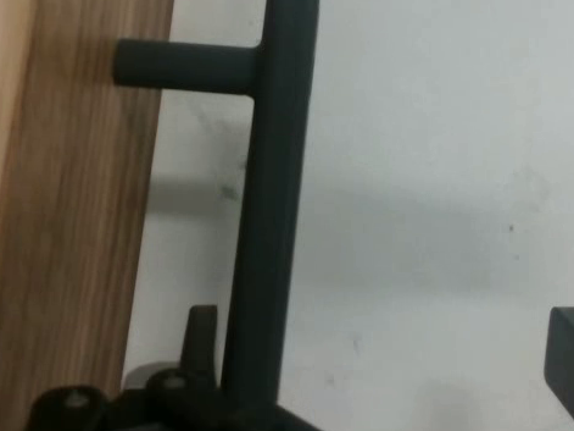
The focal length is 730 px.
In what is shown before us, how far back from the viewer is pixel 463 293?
260mm

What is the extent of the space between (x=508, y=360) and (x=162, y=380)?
160 mm

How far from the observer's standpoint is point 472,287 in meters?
0.260

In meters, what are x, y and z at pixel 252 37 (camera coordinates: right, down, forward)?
(-0.013, -0.068, 0.279)

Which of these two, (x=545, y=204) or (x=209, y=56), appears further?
(x=545, y=204)

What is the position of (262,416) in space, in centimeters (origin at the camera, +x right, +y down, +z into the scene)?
(-0.4, 3.0, 11.1)

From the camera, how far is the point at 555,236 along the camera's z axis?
0.260 m

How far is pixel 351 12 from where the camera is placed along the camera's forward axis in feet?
0.908

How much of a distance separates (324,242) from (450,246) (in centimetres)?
4.4

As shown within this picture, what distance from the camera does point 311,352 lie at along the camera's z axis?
0.855 ft

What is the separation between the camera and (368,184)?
26.7cm

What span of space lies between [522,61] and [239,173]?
110 mm

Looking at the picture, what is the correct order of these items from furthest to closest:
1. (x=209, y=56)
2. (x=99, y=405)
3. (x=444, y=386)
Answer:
1. (x=444, y=386)
2. (x=209, y=56)
3. (x=99, y=405)

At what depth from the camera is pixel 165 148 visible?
27.5 centimetres

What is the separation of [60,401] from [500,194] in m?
0.186

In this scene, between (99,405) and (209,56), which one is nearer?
(99,405)

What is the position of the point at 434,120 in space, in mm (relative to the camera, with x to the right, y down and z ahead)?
(53, -35, 269)

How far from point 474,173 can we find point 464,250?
2.8cm

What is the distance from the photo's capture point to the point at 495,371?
255 millimetres

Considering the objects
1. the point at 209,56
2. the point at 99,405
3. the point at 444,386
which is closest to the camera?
the point at 99,405

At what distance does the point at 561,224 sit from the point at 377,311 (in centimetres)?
7.0

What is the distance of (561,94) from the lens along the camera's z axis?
0.874 ft

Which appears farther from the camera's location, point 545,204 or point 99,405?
point 545,204
